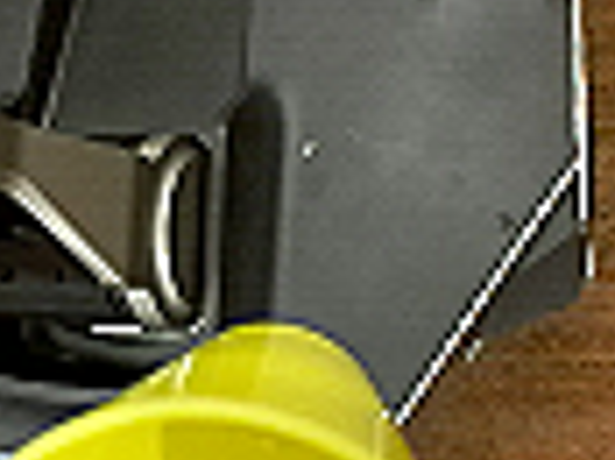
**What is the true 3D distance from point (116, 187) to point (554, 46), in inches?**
11.4 inches.

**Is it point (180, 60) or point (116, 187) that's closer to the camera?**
Point (116, 187).

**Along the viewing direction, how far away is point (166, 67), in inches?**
20.6 inches.

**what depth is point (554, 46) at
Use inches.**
16.2 inches.

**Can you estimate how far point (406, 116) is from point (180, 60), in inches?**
8.0 inches.

